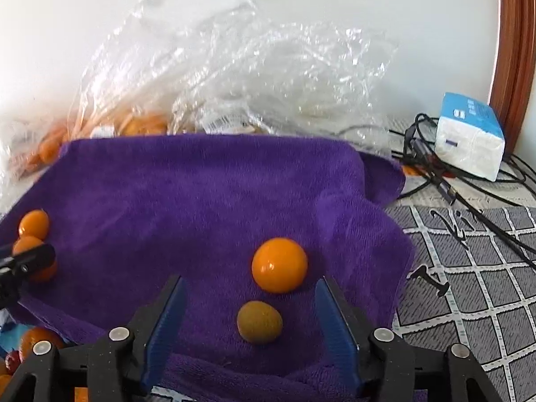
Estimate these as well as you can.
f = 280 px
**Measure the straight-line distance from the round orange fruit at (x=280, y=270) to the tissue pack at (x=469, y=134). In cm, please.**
26.3

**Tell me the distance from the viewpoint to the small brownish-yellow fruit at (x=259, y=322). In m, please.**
0.136

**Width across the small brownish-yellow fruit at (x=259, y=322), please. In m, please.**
0.025

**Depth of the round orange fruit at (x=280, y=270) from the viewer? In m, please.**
0.154

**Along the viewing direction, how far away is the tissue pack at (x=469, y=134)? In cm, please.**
22.4

